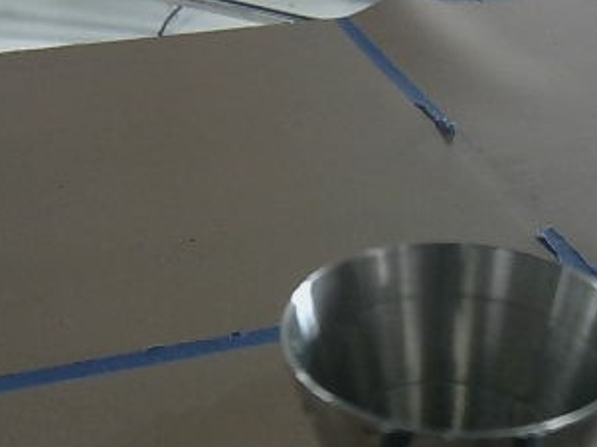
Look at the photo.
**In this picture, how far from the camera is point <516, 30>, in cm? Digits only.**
63.8

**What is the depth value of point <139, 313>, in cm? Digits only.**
34.8

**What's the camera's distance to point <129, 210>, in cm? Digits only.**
42.9

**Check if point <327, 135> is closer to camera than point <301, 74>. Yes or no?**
yes

